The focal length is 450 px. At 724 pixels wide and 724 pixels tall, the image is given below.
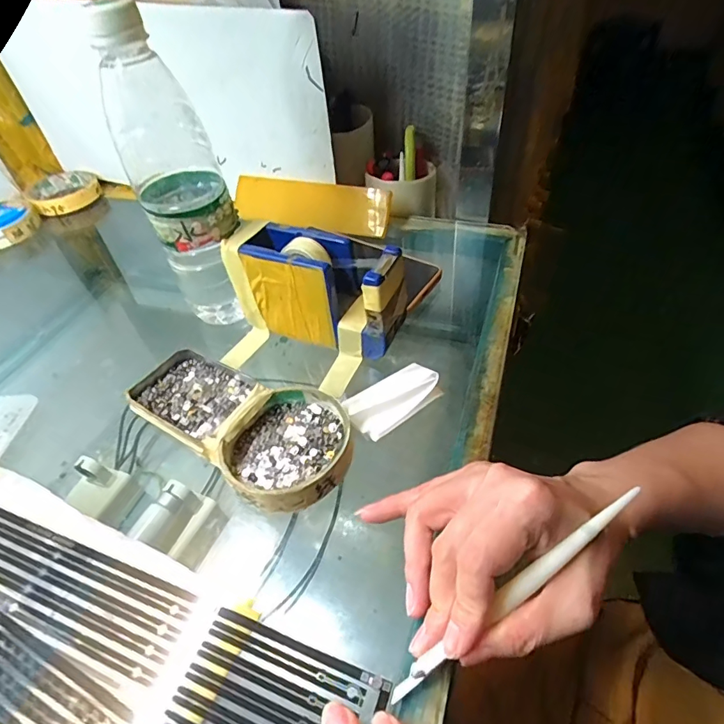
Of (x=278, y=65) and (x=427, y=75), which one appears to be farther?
(x=427, y=75)

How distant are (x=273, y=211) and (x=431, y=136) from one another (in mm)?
209

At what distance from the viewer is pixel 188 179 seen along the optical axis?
0.37 metres

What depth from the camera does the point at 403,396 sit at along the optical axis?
31.8cm

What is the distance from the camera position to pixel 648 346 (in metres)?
1.49

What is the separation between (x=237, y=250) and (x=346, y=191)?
201 mm

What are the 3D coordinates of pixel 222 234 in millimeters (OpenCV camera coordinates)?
(-106, -97, 347)

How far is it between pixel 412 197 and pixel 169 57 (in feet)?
0.92

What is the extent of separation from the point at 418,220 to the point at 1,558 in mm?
450

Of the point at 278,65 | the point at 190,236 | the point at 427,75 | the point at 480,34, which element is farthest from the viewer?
the point at 427,75

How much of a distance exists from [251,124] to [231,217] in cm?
20.0

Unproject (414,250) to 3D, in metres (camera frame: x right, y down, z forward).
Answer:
(0.065, -0.137, 0.549)

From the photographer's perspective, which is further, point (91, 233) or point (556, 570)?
point (91, 233)

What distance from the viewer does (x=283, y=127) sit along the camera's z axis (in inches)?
18.77

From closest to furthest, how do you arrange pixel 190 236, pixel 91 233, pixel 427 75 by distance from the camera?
pixel 190 236 < pixel 427 75 < pixel 91 233

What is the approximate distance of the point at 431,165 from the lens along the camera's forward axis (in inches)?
21.35

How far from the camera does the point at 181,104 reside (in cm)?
31.8

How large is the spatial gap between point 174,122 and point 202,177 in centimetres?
4.5

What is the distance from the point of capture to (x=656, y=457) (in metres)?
0.28

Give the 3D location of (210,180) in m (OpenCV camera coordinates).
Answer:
(-0.122, -0.146, 0.366)

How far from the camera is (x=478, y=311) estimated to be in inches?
22.99

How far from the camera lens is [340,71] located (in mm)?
523

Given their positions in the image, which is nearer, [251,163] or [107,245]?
[251,163]
